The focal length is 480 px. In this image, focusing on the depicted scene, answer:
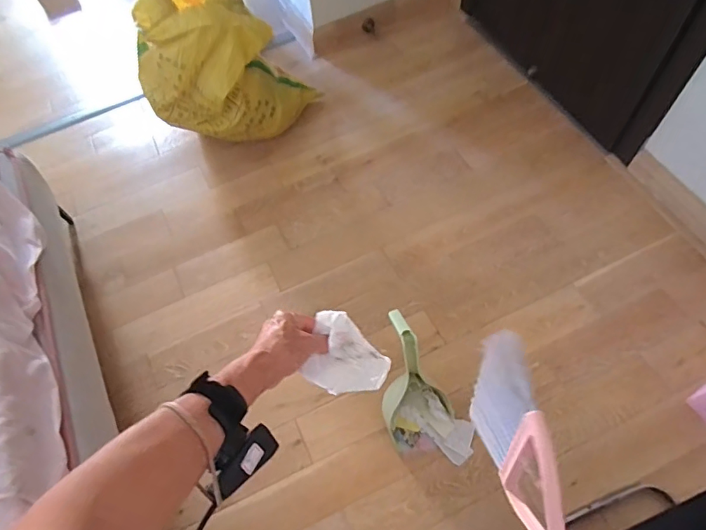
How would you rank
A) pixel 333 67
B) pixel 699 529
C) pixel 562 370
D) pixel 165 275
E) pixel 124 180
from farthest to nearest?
pixel 333 67
pixel 124 180
pixel 165 275
pixel 562 370
pixel 699 529

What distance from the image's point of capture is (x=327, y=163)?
5.366 feet

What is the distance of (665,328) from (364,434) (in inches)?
32.25

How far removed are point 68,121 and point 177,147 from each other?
1.660 feet

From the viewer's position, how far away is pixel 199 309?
4.582 feet

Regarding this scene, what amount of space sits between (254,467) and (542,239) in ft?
4.055

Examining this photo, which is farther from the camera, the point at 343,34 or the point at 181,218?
the point at 343,34

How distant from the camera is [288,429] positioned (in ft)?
4.001

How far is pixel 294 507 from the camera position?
113.7cm

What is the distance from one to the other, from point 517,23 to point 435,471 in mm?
1498

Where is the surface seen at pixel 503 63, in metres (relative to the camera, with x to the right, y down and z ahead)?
(0.544, -0.731, 1.788)

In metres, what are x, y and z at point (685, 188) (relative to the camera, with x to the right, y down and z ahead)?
(0.934, -0.214, 1.403)

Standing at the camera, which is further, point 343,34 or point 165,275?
point 343,34

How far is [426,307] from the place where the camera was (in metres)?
1.356

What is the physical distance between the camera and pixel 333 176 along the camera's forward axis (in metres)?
1.612

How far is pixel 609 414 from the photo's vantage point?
1.202 meters

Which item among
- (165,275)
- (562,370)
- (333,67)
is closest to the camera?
(562,370)

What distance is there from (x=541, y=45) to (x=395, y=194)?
72.5 centimetres

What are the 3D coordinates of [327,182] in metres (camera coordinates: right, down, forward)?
(-0.088, -0.274, 1.602)

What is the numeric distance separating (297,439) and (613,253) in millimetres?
1014

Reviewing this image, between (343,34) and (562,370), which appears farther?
(343,34)

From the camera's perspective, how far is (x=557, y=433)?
3.962 feet

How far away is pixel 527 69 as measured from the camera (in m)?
1.744
